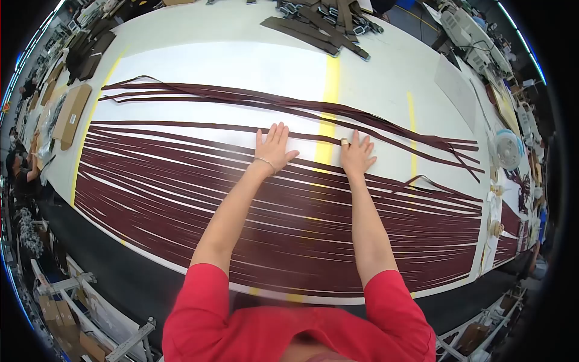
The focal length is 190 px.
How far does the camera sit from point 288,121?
0.48m

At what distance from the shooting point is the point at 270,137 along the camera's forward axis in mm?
469

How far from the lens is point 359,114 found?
1.617 feet

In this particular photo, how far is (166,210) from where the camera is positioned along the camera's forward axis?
0.45 meters

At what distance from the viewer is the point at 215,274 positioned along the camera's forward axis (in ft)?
0.83

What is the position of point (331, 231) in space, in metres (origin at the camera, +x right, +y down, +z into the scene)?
(0.140, 0.134, 0.453)

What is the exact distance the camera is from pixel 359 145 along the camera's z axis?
45.7 cm

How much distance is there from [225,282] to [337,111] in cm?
50.4

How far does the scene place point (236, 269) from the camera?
45.8 centimetres

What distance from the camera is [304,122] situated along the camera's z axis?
487 millimetres

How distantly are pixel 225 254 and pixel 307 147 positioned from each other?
0.33 metres

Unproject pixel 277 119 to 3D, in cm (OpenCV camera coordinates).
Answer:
(0.0, -16.4, 48.7)

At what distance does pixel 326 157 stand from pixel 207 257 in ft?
1.22

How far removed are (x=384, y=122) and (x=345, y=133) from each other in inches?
5.76

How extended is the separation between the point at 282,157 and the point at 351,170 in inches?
6.87

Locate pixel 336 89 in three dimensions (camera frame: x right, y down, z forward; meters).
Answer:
(0.185, -0.280, 0.506)

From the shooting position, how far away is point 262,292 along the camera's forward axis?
0.44 meters
